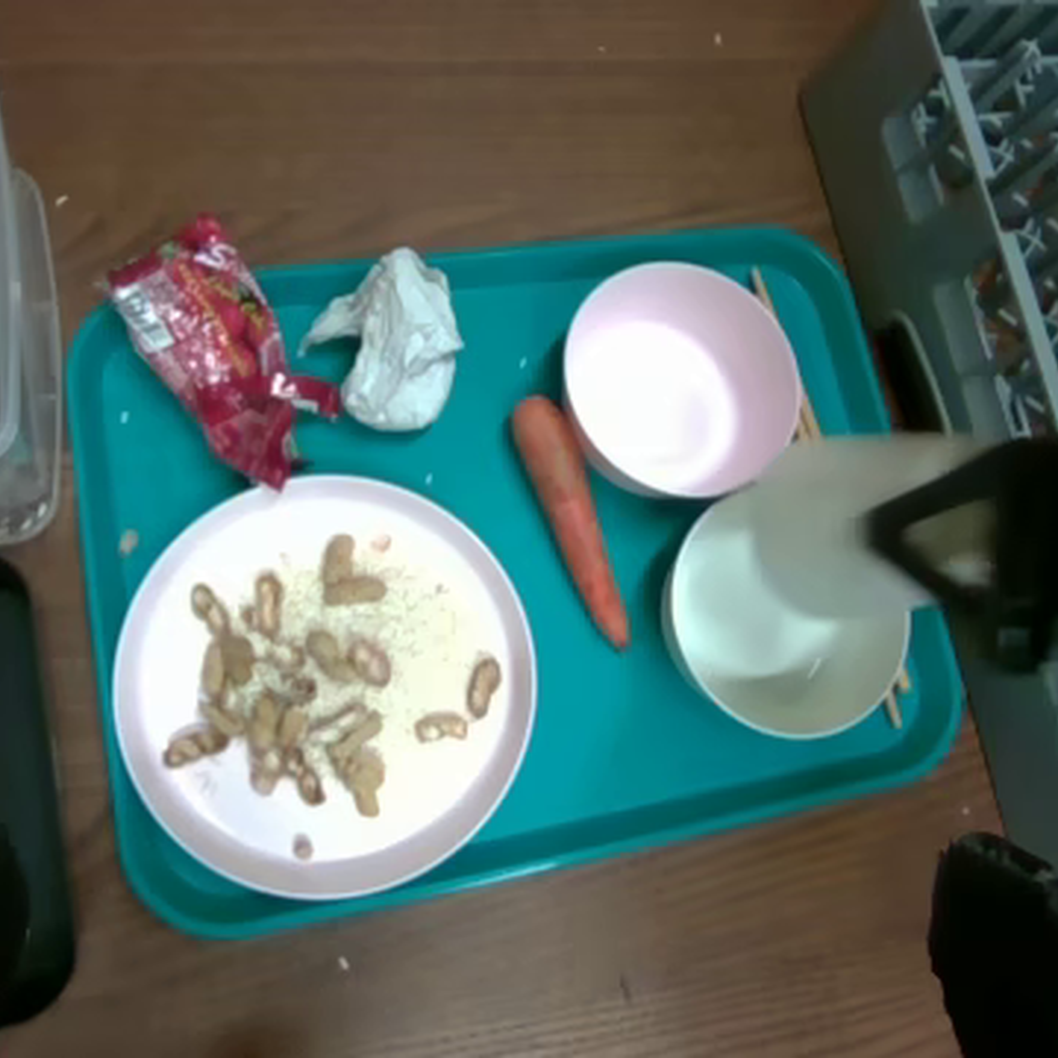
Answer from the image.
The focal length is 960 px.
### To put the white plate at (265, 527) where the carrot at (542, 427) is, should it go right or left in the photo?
Right.

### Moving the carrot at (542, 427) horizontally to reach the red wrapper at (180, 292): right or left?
Left.

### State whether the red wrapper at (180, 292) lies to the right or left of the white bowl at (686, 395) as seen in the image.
Left.

